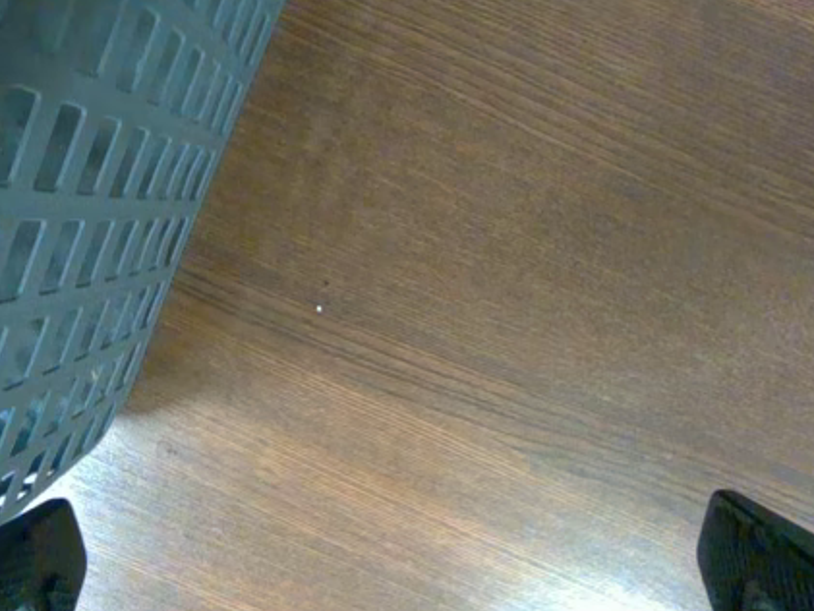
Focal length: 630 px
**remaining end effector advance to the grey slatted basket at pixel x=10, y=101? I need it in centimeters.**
8.8

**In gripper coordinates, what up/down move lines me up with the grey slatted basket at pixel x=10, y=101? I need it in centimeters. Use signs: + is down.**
-5.1

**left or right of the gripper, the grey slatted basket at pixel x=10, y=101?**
left

